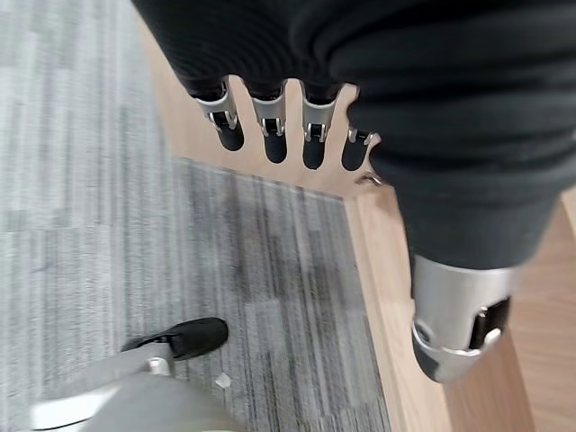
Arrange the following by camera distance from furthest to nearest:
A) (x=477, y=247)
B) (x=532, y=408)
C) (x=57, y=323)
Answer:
(x=532, y=408) > (x=57, y=323) > (x=477, y=247)

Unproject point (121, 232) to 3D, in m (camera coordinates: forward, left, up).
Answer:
(0.552, 0.338, -0.002)

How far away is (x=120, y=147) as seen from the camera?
59.2 centimetres

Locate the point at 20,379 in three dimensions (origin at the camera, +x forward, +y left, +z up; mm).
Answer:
(453, 446, -241)

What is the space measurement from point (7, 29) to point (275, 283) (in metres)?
0.79

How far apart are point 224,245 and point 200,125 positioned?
0.800 feet

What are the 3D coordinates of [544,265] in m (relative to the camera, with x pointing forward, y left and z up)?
(0.600, -0.532, -0.073)

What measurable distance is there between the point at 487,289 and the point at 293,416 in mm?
611

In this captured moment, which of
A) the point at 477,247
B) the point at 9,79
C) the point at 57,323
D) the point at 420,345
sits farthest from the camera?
the point at 9,79

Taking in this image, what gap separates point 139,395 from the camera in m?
0.25

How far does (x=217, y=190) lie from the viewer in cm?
63.0

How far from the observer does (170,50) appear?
8.0cm

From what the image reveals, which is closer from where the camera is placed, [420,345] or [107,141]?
[420,345]

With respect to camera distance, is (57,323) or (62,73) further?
(62,73)

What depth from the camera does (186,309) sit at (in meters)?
0.55

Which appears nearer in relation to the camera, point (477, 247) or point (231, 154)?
point (477, 247)

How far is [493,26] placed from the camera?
42 mm

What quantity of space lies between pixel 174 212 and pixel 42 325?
0.29 m

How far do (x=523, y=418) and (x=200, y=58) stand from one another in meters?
0.91

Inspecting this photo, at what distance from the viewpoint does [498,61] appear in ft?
0.15

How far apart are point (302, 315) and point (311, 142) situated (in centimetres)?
51.2

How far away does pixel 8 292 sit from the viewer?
1.566ft

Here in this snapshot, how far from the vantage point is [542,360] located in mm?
618
